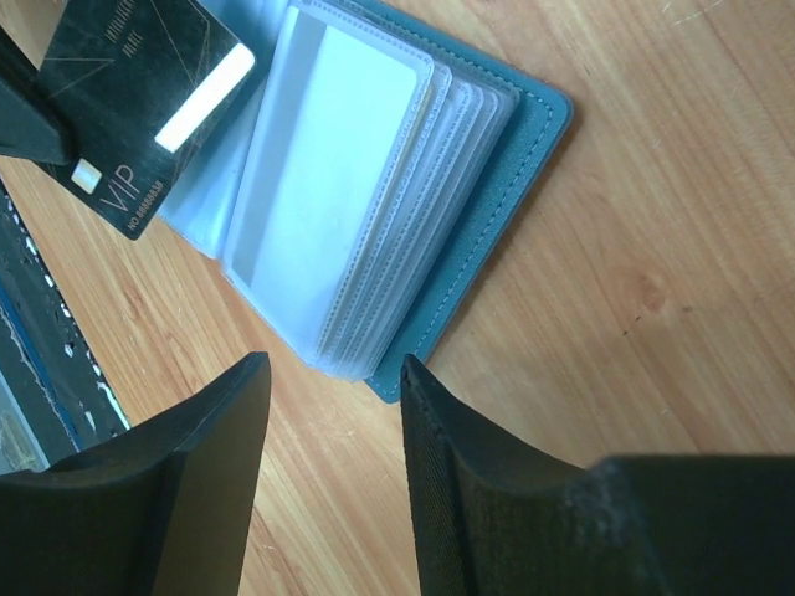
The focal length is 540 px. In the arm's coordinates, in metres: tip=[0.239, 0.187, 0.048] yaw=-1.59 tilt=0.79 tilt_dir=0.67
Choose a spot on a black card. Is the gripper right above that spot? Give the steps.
Black card: at (145, 67)
Where the gripper would land: (339, 359)
Gap right in the image ≈ -0.068 m
Gap up in the image ≈ 0.082 m
Image right, in the arm's axes = (cos(yaw), sin(yaw)) = (cos(-1.59), sin(-1.59)) = (-0.019, -1.000)
Image up, in the arm's axes = (-sin(yaw), cos(yaw)) = (1.000, -0.019)
Move = gap right × image right + gap up × image up = -0.068 × (-0.019, -1.000) + 0.082 × (1.000, -0.019) = (0.083, 0.066) m
Goal = tip + move = (0.239, 0.187) + (0.083, 0.066) = (0.322, 0.253) m
Length of the move = √(0.083² + 0.066²) = 0.106 m
Lined up (within 0.02 m)? 0.106 ≥ 0.02, so no
